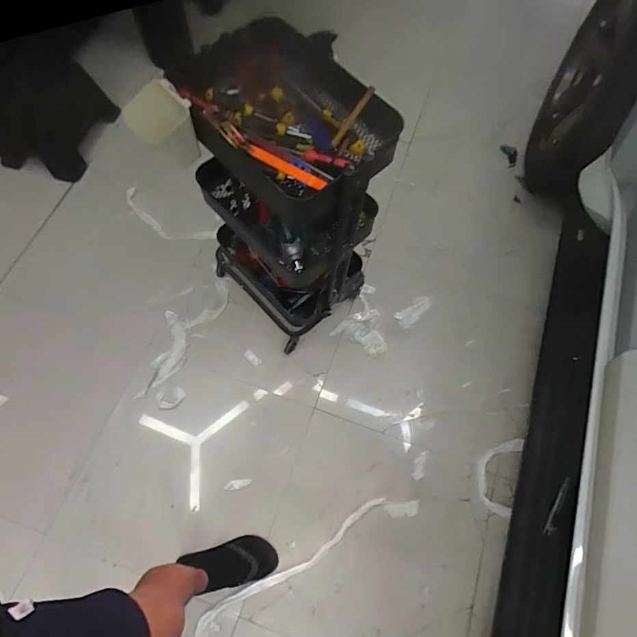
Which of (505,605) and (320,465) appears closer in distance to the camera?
(505,605)

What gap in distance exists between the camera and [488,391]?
54.91 inches

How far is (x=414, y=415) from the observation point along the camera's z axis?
1373mm

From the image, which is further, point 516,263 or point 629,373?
point 516,263

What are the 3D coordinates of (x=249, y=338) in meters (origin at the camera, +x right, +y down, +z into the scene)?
(-0.239, 0.070, 1.442)

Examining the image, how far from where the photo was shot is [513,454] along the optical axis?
1.32 metres

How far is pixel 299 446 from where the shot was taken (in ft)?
4.39

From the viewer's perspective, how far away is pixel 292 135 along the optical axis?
33.84 inches

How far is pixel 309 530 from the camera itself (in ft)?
4.00

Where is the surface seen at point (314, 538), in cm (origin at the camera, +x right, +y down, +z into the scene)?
(-1.3, 64.0, 120.9)

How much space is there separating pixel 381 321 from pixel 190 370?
2.259 feet

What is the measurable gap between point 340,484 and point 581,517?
65.4 centimetres

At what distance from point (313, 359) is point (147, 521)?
0.70 m

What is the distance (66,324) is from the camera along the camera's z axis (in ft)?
5.04

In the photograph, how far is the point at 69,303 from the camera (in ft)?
5.15

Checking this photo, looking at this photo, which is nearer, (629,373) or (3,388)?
(629,373)

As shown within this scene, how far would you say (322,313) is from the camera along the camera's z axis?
4.232ft

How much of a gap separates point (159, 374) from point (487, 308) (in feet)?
3.93

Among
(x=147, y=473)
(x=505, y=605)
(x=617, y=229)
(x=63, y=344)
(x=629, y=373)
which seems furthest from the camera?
(x=63, y=344)

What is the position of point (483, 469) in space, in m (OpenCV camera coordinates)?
(0.520, 0.475, 1.308)

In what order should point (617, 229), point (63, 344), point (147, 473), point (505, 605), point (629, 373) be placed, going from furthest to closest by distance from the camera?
point (63, 344), point (147, 473), point (617, 229), point (505, 605), point (629, 373)

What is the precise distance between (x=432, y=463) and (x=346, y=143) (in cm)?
98.8

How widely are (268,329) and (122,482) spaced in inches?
25.97
